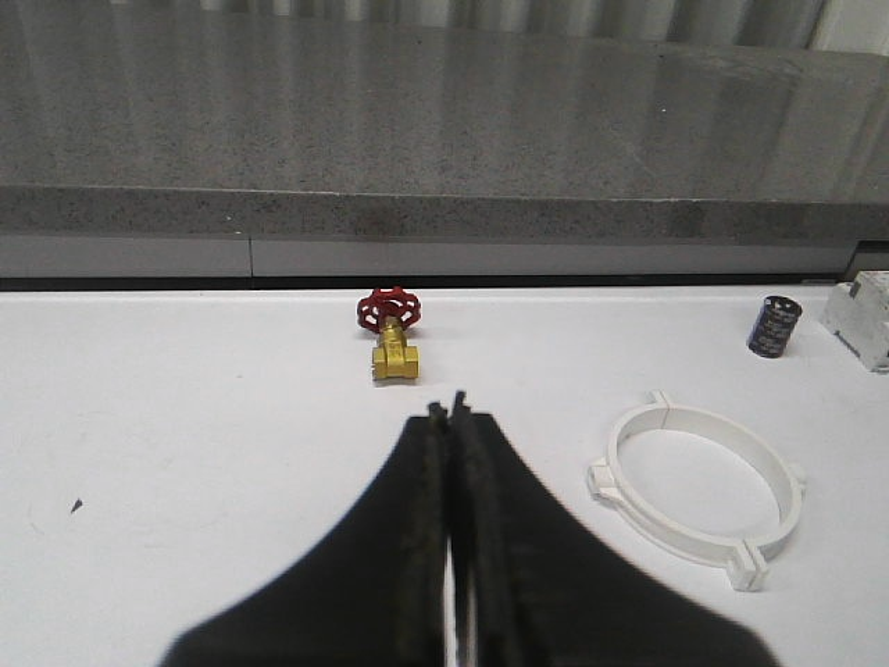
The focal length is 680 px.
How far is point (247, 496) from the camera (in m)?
0.418
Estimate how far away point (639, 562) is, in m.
0.402
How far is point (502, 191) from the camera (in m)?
0.593
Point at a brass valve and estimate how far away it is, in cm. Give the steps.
Location: (396, 360)
Edges: (375, 348), (417, 348)
Span in pixels = 417 - 375 = 42 px
Physical span ≈ 3.2 cm
Distance = focal length * physical span / span in pixels = 680 * 3.2 / 42 = 51.8 cm
